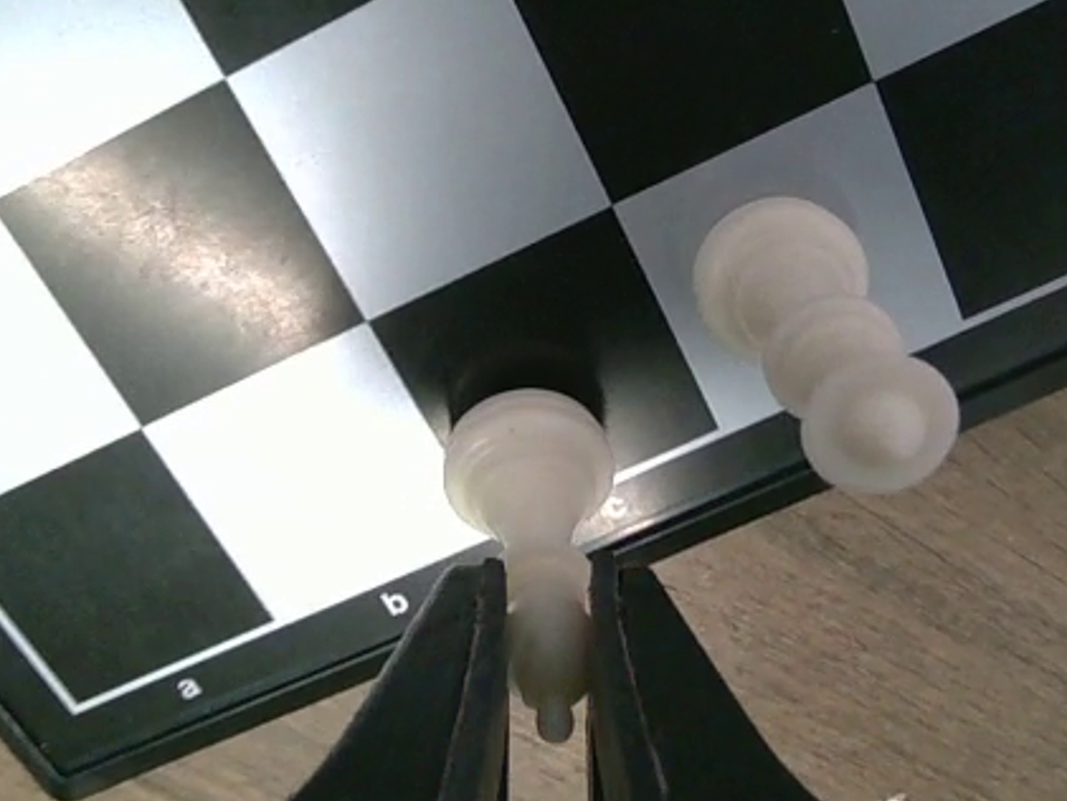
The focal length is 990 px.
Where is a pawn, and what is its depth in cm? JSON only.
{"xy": [779, 272], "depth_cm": 10.1}
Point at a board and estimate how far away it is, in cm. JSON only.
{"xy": [262, 62], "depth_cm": 10.5}
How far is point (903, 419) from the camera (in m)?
0.076
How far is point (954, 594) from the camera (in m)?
0.149
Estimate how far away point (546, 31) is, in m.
0.105
